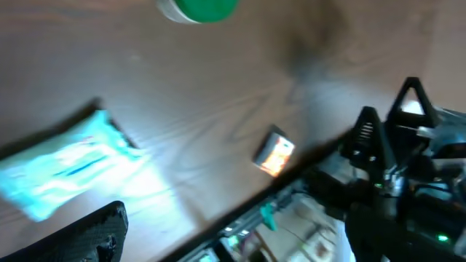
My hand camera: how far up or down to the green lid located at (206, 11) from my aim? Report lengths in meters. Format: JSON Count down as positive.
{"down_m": -0.076}
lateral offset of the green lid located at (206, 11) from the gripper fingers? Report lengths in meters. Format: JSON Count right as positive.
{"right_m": -0.027}
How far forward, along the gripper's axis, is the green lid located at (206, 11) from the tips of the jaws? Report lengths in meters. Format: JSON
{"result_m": 0.180}
